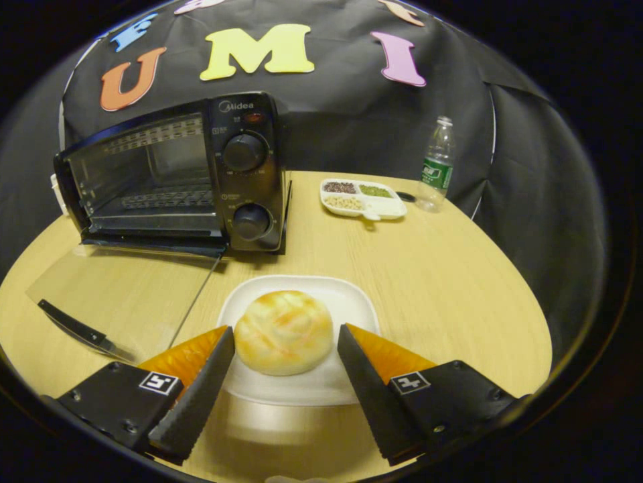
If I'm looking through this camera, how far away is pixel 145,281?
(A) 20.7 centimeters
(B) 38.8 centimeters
A
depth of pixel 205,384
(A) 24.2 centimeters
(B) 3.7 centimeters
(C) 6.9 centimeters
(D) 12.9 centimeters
C
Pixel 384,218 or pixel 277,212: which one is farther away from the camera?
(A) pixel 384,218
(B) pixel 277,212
A
